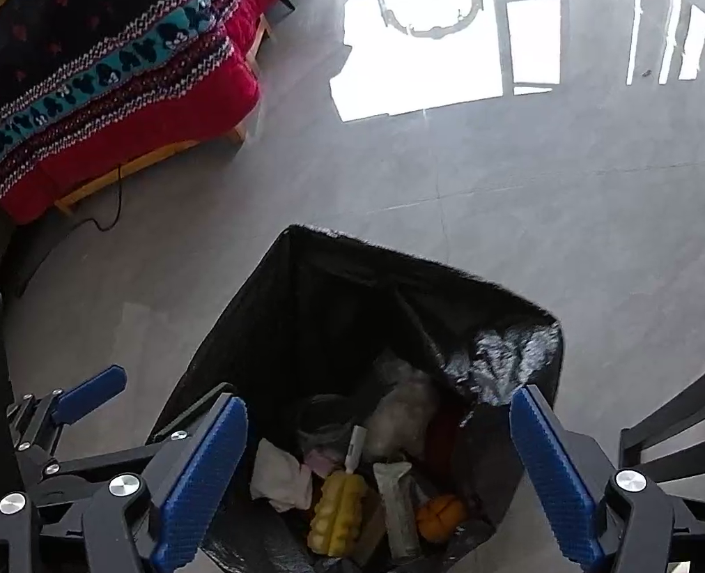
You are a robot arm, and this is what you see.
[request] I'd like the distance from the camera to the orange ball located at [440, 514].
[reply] I'd estimate 43.1 centimeters.
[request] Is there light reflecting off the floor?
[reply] Yes, bright light is reflecting off the floor.
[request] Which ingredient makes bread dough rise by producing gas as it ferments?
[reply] Yeast
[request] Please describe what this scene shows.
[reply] A gripper with blue pads is positioned over an open black bag holding mixed items, including a bumpy yellow object, a round orange one and some crumpled white material. The bag stands on a shiny grey floor with bright light reflected in it. A piece of furniture draped in a red patterned cloth is at the upper left.
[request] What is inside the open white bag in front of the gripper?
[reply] The bag is black; it holds mixed items.
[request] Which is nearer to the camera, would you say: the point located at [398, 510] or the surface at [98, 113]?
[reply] It's the point located at [398, 510].
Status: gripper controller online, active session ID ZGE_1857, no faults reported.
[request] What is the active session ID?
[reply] ZGE_1857
